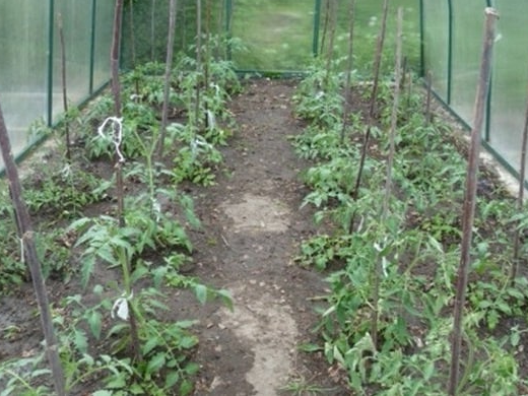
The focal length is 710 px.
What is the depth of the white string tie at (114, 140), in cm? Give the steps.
Edges: (117, 116), (120, 162)
True size ~ 17.5 cm
Apparent size = sqrt((120 - 117)**2 + (162 - 116)**2) = 46 px
Distance from the camera = focal length * true size / apparent size = 710 * 17.5 / 46 = 270.1 cm
